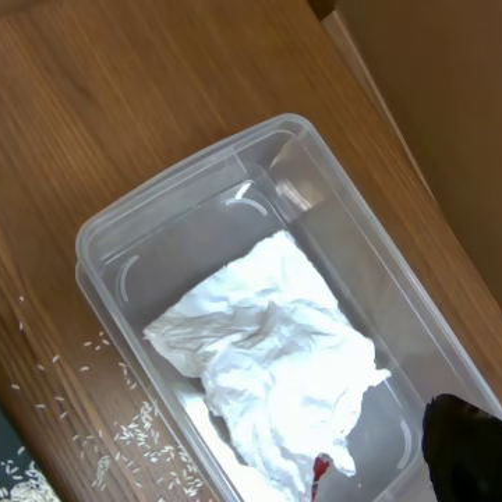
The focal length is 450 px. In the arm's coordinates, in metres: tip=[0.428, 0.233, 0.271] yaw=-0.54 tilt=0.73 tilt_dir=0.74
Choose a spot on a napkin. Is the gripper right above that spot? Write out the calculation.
Napkin: pixel (272, 347)
Spot straight below the gripper: (121, 373)
Gap right in the image ~ 0.104 m
Gap up in the image ~ 0.021 m
Image right, in the arm's axes = (cos(yaw), sin(yaw)) = (cos(-0.54), sin(-0.54)) = (0.858, -0.514)
Image up, in the arm's axes = (-sin(yaw), cos(yaw)) = (0.514, 0.858)
Move = gap right * image right + gap up * image up = 0.104 * (0.858, -0.514) + 0.021 * (0.514, 0.858) = (0.100, -0.035) m
Goal = tip + move = (0.428, 0.233) + (0.100, -0.035) = (0.528, 0.198) m
Length of the move = sqrt(0.100**2 + (-0.035)**2) = 0.106 m
Lined up (within 0.02 m)? 0.106 >= 0.02, so no
